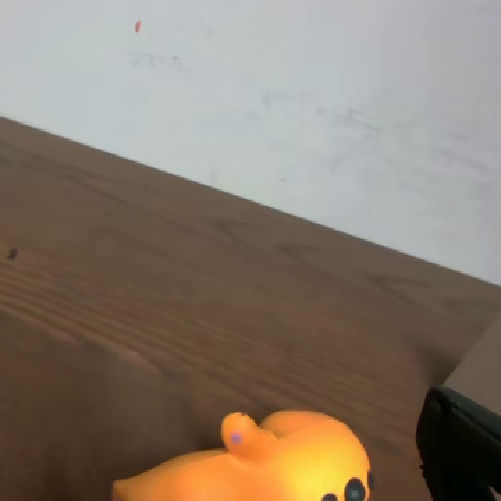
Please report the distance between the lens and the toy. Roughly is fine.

210 mm

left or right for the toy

Right

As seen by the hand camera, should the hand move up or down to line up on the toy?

Down

